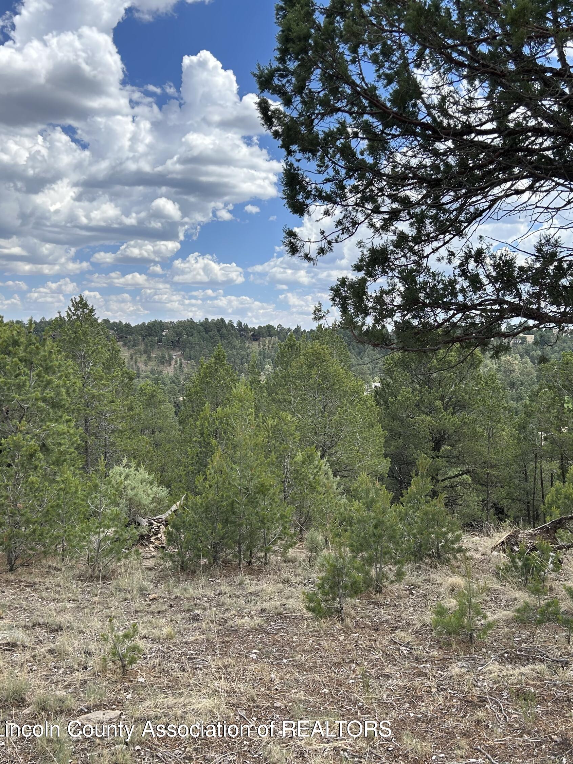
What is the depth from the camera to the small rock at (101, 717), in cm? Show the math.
Opposite edges: (77, 719), (119, 715)
Actual span across the view: about 29.5 cm
Span in the image = sqrt((119 - 77)^2 + (719 - 715)^2) = 42 px
Focal length: about 520 px
Distance = focal length * actual span / span in the image = 520 * 29.5 / 42 = 365.2 cm
